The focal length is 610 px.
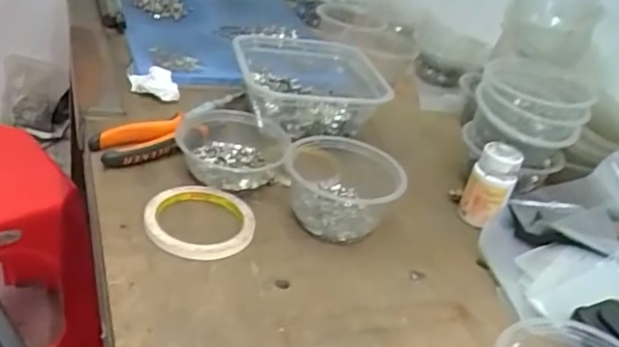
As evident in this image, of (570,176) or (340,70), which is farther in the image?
(340,70)

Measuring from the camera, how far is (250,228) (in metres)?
0.550

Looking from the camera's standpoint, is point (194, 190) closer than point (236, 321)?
No

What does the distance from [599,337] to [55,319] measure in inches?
48.45

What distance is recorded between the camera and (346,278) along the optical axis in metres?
0.535

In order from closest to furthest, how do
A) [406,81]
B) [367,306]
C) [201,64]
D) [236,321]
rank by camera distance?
[236,321]
[367,306]
[201,64]
[406,81]

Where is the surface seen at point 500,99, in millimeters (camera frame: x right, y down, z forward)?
(204, -79, 651)

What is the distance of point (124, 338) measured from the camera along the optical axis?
0.428 meters

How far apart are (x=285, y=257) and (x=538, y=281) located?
0.767 feet

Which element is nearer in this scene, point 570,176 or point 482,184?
point 482,184

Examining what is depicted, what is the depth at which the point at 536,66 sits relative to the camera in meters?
0.722

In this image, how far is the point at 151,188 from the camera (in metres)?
0.580

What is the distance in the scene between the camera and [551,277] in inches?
22.32

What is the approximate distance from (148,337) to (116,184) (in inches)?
7.55

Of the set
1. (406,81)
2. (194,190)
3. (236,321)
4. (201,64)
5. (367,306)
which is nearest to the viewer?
(236,321)

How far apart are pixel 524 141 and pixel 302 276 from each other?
0.920 feet

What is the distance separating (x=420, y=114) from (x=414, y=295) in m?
0.400

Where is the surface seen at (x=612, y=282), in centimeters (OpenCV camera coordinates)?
(28.4, 10.2, 57.0)

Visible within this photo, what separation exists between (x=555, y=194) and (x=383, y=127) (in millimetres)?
289

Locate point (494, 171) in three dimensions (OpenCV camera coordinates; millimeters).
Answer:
(184, -2, 607)

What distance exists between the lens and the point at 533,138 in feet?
2.069

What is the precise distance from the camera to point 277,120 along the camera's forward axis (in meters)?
0.716

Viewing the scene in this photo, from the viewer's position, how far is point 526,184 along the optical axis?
2.187ft
